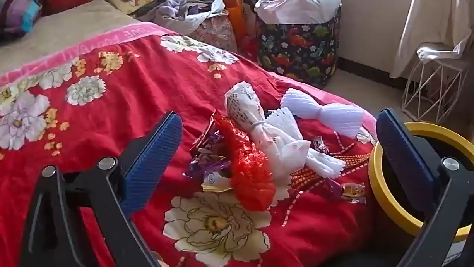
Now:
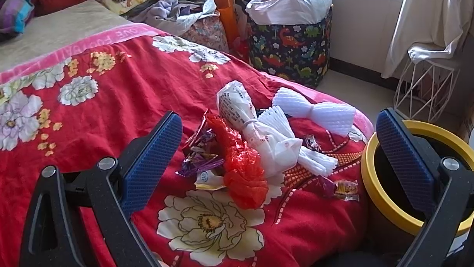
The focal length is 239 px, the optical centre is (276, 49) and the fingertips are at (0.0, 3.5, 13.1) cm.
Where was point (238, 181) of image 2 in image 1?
[245, 183]
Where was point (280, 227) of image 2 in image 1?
[286, 229]
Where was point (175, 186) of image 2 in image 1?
[181, 187]
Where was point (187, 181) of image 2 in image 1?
[194, 182]
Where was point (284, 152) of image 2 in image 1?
[292, 154]
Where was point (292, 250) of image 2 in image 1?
[297, 253]
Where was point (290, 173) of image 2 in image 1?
[298, 175]
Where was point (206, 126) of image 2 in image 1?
[214, 128]
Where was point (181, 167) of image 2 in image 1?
[188, 169]
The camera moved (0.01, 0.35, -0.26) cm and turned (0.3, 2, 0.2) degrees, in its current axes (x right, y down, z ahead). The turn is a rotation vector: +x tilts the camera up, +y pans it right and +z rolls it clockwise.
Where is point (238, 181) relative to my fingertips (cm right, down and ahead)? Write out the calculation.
Match in image 1: (245, 183)
Lens distortion: too large to triangulate
Estimated depth ≈ 22.0 cm
Right of the camera ≈ -4.0 cm
Down from the camera ≈ 13.8 cm
From the fingertips = (right, down, depth) − fingertips = (-4.0, 13.8, 22.0) − (0.0, 3.5, 13.1) = (-4.0, 10.3, 8.9) cm
Is that point where the fingertips would close? no
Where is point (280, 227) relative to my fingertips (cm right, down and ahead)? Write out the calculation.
Match in image 1: (286, 229)
Lens distortion: too large to triangulate
Estimated depth ≈ 21.7 cm
Right of the camera ≈ 0.4 cm
Down from the camera ≈ 20.4 cm
From the fingertips = (right, down, depth) − fingertips = (0.4, 20.4, 21.7) − (0.0, 3.5, 13.1) = (0.4, 16.9, 8.6) cm
Is that point where the fingertips would close? no
